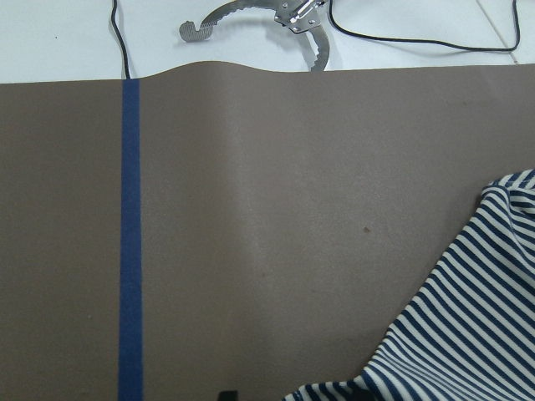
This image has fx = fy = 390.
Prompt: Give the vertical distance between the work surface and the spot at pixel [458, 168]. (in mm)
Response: 0 mm

